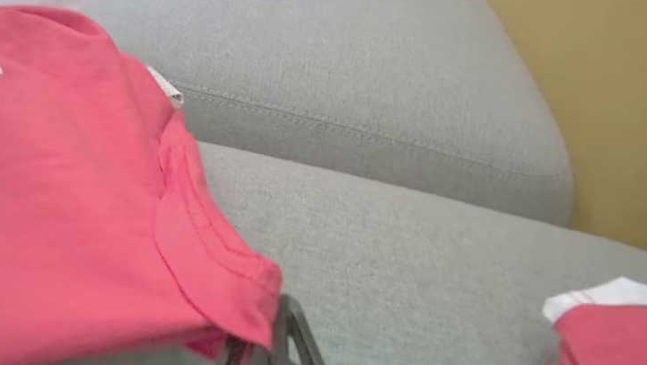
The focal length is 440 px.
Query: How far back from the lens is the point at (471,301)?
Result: I'd estimate 0.211 m.
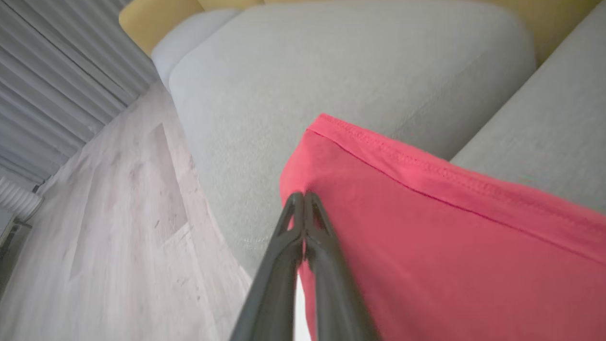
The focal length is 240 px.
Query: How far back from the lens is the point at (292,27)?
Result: I'd estimate 0.588 m.
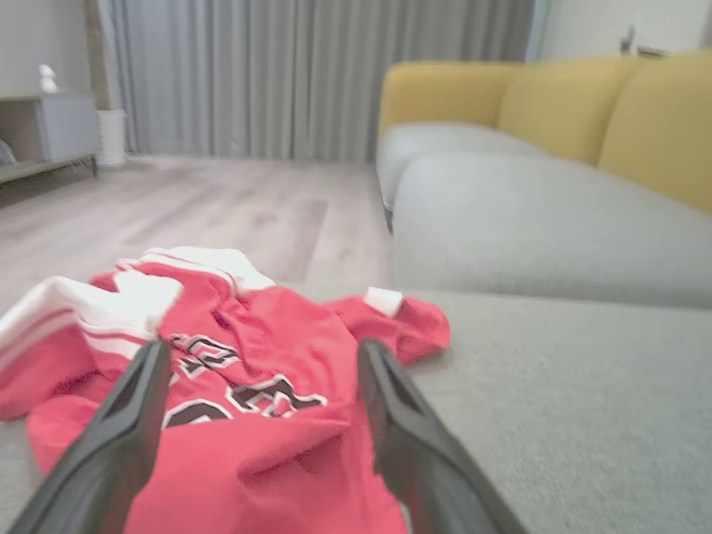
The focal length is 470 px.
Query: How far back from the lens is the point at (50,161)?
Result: I'd estimate 2.179 m.
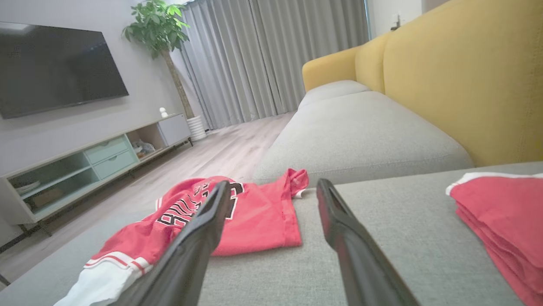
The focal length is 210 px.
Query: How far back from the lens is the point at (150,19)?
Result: I'd estimate 2.750 m.
